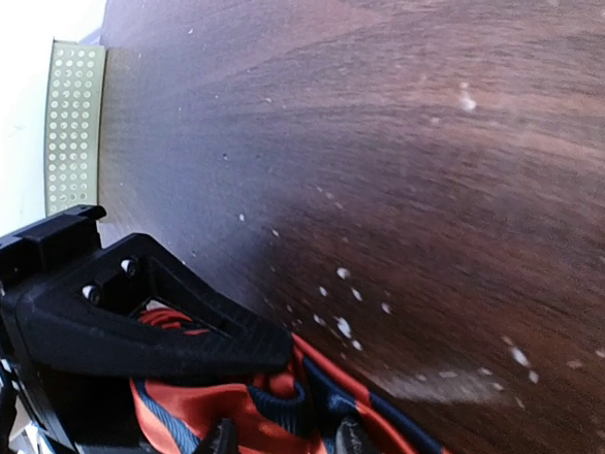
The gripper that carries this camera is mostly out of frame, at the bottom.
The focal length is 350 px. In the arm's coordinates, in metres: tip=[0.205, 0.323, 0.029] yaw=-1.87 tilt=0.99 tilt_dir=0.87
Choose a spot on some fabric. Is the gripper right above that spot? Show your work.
Fabric: pixel (287, 413)
Where the gripper would land: (322, 417)
Gap right in the picture ≈ 0.000 m
Gap up in the picture ≈ 0.006 m
Picture right, in the arm's axes = (cos(yaw), sin(yaw)) = (cos(-1.87), sin(-1.87)) = (-0.295, -0.956)
Picture up, in the arm's axes = (-sin(yaw), cos(yaw)) = (0.956, -0.295)
Move = gap right × picture right + gap up × picture up = 0.000 × (-0.295, -0.956) + 0.006 × (0.956, -0.295) = (0.006, -0.002) m
Goal = tip + move = (0.205, 0.323) + (0.006, -0.002) = (0.211, 0.321) m
Distance to move = √(0.006² + (-0.002)²) = 0.006 m
Lined up (within 0.02 m)? 0.006 < 0.02, so yes
